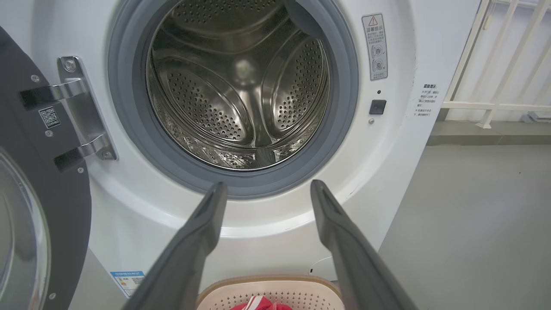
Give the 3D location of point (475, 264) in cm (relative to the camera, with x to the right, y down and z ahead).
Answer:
(67.5, 33.8, 67.2)

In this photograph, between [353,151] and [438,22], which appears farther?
[353,151]

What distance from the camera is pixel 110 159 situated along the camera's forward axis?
315mm

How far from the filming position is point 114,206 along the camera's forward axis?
0.343m

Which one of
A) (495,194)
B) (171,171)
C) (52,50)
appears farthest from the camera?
(495,194)

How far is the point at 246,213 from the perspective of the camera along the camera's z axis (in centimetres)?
41.8

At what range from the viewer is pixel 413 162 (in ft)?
1.116

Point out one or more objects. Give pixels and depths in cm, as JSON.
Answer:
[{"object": "barely visible washing machine door", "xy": [69, 206], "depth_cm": 23.6}]

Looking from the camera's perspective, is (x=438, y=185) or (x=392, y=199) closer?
(x=392, y=199)

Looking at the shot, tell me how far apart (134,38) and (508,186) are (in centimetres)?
176.7

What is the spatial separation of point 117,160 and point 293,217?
0.324 m

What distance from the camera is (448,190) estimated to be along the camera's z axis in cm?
102.7

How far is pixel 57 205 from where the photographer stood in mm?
220

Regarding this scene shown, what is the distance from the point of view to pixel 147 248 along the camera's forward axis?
1.295 ft

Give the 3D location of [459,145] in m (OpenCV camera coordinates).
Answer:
(1.221, -0.130, 1.347)

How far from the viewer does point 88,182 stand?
0.268 meters

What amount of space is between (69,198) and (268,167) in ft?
0.952

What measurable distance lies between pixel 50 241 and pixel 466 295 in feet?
3.068
